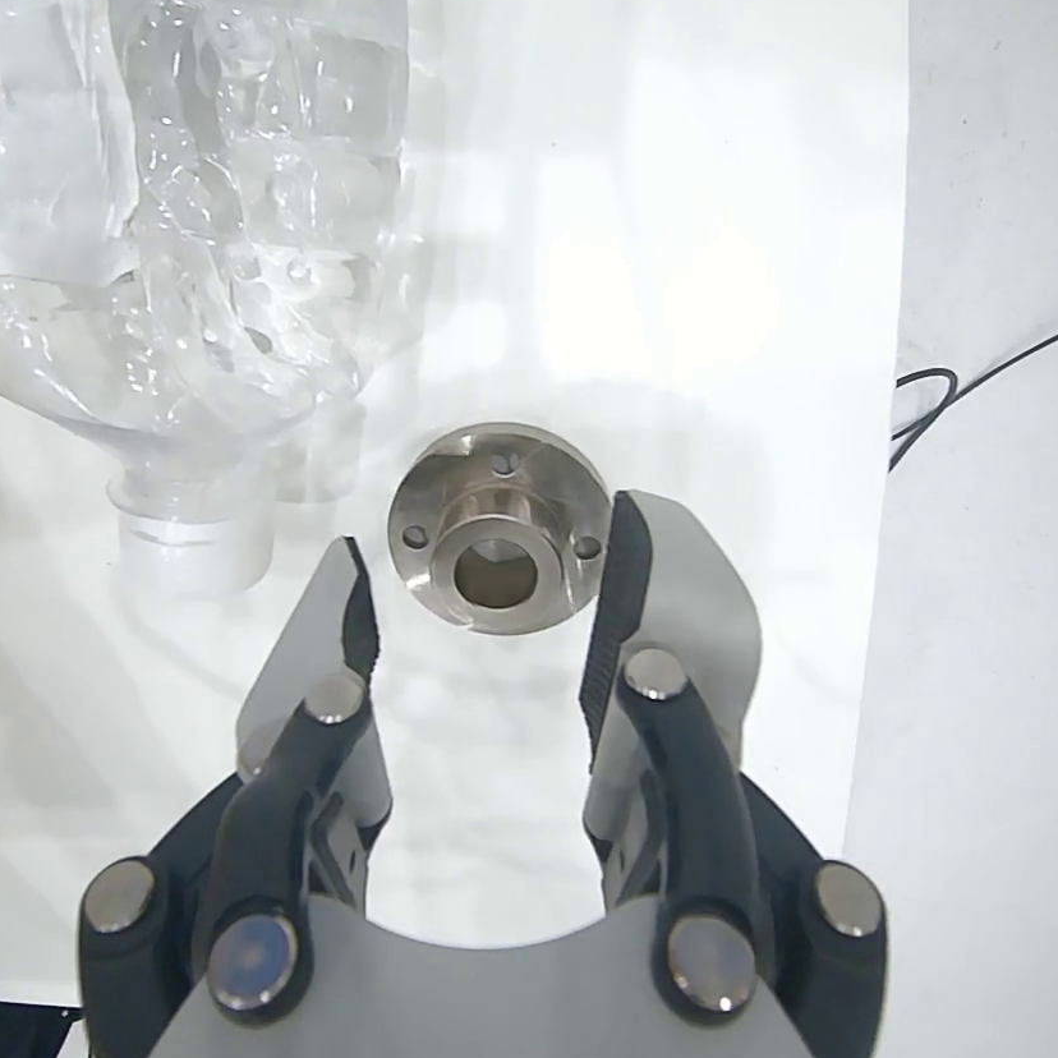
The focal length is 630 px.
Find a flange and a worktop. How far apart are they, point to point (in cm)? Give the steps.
Flange: pixel (475, 497), depth ≈ 13.9 cm
Worktop: pixel (671, 221), depth ≈ 12.3 cm
Offset across the image ≈ 6.8 cm
Depth offset = 13.9 − 12.3 = 1.6 cm
Straight-line distance = √(offset across the image² + depth offset²) = √(6.8² + 1.6²) = 7.0 cm
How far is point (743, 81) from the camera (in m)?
0.110
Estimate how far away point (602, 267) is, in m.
0.128
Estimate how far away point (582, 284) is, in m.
0.130
